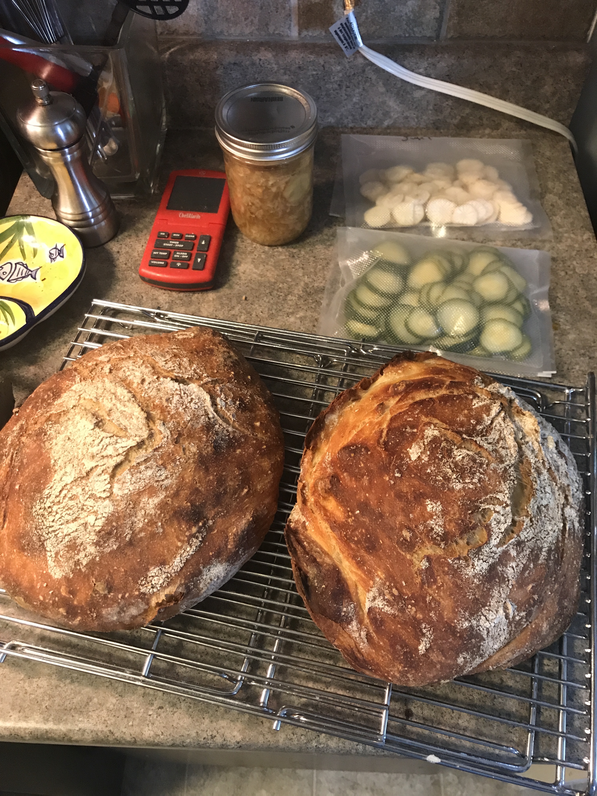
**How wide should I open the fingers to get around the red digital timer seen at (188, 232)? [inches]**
2.7 in

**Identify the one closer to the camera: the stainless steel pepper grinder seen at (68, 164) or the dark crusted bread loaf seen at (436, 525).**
The dark crusted bread loaf

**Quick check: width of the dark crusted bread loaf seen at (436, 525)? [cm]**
22.6 cm

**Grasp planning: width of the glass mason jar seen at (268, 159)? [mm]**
79 mm

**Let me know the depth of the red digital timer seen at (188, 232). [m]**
0.712 m

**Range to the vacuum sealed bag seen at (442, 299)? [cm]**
66.4 cm

